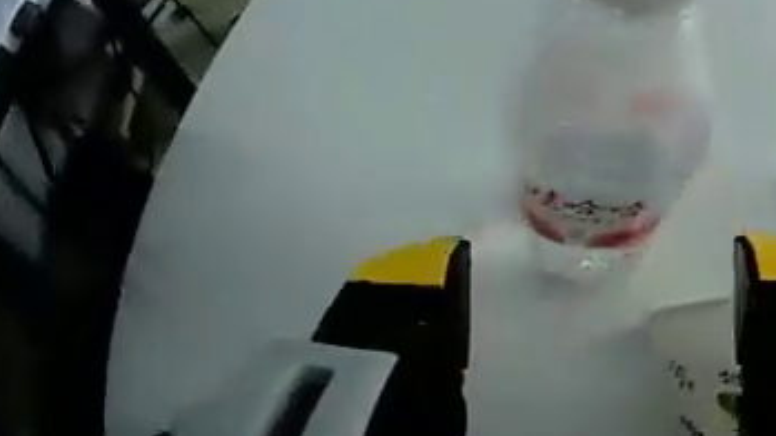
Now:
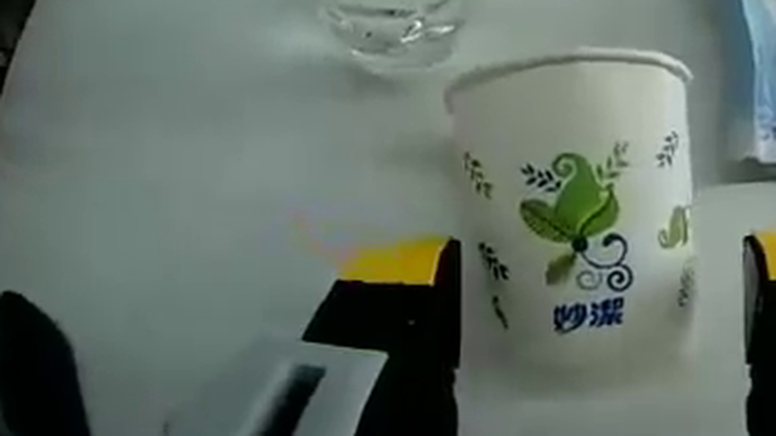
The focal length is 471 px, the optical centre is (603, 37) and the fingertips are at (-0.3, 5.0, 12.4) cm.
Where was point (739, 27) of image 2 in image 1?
out of view
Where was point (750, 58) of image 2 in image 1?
out of view
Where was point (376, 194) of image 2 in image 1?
[566, 378]
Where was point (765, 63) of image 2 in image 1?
out of view
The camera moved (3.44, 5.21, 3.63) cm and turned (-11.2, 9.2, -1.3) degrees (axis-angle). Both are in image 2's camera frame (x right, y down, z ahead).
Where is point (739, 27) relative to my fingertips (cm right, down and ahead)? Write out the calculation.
Same point in image 1: out of view, so can't triangulate
Depth ≈ 18.9 cm
Right of the camera = (x − centre x) × depth ÷ focal length = (739 − 603) × 18.9 ÷ 471 = 5.5 cm
Down from the camera = (y − centre y) × depth ÷ focal length = (27 − 37) × 18.9 ÷ 471 = -0.4 cm
Offset = (right, down, depth) − fingertips = (5.5, -0.4, 18.9) − (-0.3, 5.0, 12.4) = (5.8, -5.4, 6.5) cm
Between the fingers? no
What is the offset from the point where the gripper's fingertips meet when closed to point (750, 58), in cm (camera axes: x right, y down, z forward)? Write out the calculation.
Same point in image 1: out of view, so can't triangulate
Depth ≈ 18.0 cm
Right of the camera ≈ 5.8 cm
Down from the camera ≈ 0.9 cm
Offset = (right, down, depth) − fingertips = (5.8, 0.9, 18.0) − (-0.3, 5.0, 12.4) = (6.1, -4.1, 5.6) cm
Between the fingers? no
